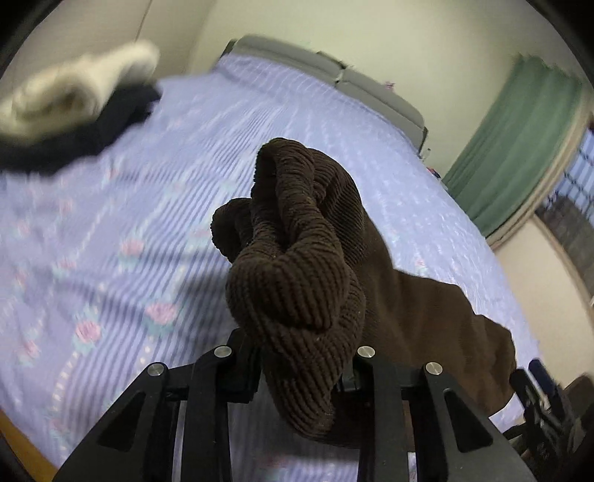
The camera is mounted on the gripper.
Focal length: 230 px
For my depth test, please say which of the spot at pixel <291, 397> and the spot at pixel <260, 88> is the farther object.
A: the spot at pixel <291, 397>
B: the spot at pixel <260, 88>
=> B
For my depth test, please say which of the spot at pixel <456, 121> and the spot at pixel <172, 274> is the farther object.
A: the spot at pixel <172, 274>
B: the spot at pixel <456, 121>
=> B
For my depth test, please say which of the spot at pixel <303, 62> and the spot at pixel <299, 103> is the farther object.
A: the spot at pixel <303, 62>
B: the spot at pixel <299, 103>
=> A
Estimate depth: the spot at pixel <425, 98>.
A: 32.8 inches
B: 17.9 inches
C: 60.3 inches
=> C
